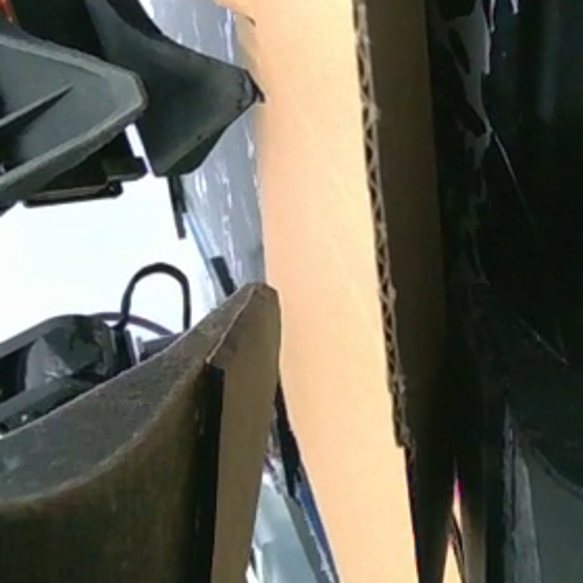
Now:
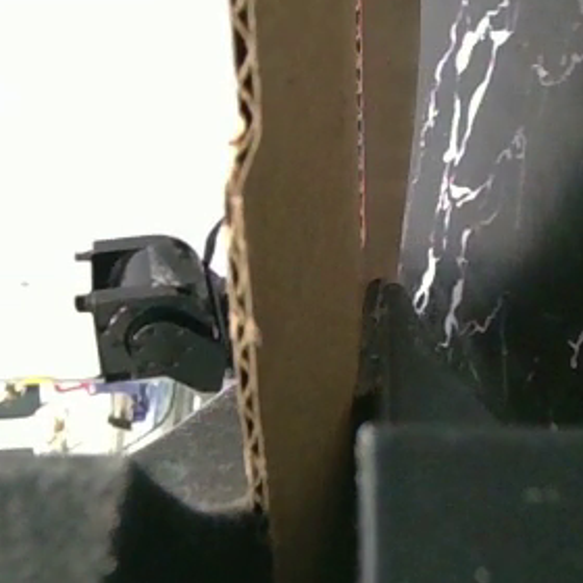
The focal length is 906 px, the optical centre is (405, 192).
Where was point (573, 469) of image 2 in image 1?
on the gripper
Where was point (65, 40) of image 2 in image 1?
out of view
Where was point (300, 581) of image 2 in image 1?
on the gripper
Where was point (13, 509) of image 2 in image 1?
on the gripper
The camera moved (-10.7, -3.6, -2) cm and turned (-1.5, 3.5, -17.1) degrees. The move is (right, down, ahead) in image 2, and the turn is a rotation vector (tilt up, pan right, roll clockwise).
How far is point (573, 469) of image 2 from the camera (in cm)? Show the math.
In image 1: it moves with the camera, so can't triangulate
Depth by eye ≈ 3.3 cm
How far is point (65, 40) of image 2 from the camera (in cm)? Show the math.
In image 1: out of view, so can't triangulate
Depth by eye ≈ 75.7 cm
